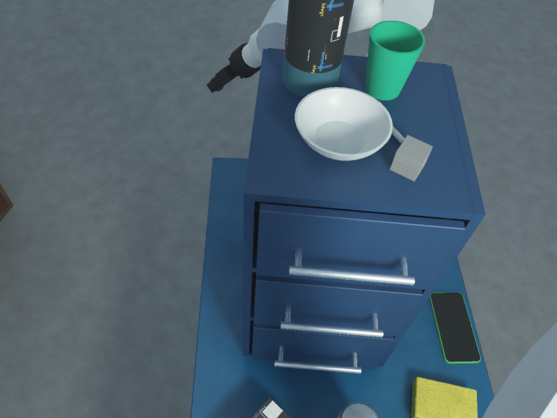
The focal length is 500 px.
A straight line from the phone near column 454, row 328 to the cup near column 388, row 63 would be sixty-three centimetres long.
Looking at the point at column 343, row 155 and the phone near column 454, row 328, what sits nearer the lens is the point at column 343, row 155.
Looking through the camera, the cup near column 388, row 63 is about sixty-one centimetres away.
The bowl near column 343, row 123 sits sixty-two centimetres from the camera.
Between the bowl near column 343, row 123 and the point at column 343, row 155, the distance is nine centimetres.
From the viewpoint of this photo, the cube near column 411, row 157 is fifty-six centimetres away.
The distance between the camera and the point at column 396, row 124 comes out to sixty-four centimetres.
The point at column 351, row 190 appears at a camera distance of fifty-seven centimetres.
